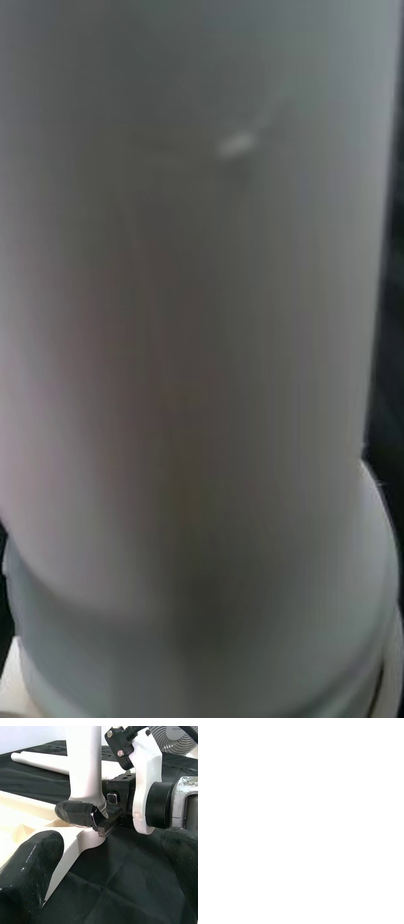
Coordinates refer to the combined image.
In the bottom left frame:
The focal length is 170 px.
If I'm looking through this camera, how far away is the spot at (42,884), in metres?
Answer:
0.070m.
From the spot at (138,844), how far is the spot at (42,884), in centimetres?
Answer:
17.4cm.
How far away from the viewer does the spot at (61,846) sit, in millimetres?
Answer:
94mm.
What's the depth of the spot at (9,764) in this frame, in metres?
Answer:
0.488m.
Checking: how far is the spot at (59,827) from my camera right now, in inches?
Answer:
7.9in.
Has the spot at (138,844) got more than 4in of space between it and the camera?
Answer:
Yes.
